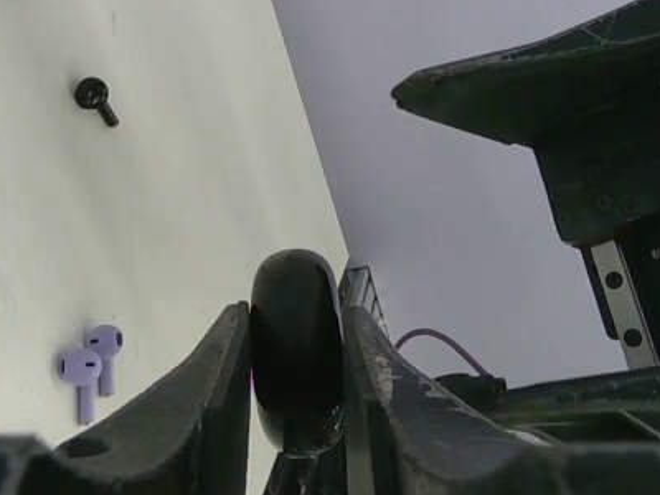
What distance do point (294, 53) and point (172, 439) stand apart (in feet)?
2.455

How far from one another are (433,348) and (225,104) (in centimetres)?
52.3

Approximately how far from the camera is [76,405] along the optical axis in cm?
26.9

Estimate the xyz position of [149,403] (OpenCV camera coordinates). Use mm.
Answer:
(-25, 22, 89)

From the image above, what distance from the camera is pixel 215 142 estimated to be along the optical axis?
0.468 m

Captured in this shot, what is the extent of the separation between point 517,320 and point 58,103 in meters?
0.698

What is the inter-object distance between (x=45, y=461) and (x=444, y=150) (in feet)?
2.573

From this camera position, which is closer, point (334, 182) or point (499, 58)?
point (499, 58)

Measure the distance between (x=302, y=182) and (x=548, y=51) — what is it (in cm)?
49.3

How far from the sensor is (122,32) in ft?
1.206

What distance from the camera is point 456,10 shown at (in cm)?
72.8

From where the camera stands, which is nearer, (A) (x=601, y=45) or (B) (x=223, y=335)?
(B) (x=223, y=335)

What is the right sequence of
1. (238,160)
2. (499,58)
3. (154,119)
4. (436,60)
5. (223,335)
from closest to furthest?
(223,335)
(499,58)
(154,119)
(238,160)
(436,60)

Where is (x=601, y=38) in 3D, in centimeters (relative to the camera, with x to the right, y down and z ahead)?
(7.8, -6.0, 18.6)

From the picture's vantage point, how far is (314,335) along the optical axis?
0.460 feet

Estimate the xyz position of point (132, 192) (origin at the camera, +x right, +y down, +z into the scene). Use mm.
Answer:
(-107, -30, 346)

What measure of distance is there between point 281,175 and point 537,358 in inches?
18.78

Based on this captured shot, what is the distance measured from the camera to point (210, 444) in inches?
3.00

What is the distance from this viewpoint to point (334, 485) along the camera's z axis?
0.528 m

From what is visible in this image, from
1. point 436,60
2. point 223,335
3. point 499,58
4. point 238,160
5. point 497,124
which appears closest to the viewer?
point 223,335

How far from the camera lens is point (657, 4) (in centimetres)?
18.8

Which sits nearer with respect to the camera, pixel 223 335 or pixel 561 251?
pixel 223 335

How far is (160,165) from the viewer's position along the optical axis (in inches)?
15.01
